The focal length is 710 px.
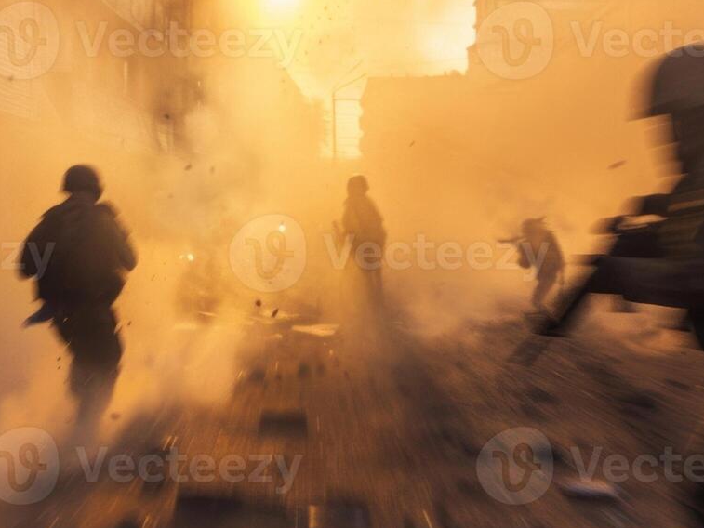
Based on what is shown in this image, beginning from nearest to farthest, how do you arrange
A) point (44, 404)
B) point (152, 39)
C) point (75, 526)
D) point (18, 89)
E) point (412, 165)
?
point (75, 526)
point (44, 404)
point (18, 89)
point (152, 39)
point (412, 165)

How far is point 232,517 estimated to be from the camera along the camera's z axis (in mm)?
3483

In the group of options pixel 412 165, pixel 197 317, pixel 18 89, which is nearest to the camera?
pixel 197 317

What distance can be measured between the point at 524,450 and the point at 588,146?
30410 mm

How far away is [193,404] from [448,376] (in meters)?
2.70

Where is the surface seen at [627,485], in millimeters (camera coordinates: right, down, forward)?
(1495, 1259, 4373)

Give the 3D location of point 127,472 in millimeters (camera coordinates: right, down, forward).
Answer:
(-1335, 1239, 4015)

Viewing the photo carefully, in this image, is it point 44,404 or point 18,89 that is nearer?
point 44,404

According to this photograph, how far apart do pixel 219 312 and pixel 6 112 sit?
6166mm

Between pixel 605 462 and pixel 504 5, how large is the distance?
48.7 m

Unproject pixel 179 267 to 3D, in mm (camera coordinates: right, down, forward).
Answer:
(-3125, 59, 12332)

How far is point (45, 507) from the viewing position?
11.3 ft

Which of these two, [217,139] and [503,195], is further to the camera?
[503,195]

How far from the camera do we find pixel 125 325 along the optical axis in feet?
29.8

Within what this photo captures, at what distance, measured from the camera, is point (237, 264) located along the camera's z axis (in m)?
16.1

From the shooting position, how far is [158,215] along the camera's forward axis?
16681 millimetres

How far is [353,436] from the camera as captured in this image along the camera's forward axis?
5021mm

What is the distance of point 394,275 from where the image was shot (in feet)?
65.8

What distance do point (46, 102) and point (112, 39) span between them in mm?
4762

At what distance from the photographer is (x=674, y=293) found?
8.04 feet

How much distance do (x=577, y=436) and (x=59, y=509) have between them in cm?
361

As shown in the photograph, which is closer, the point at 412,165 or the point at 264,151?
the point at 264,151

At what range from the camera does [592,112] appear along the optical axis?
3532 centimetres
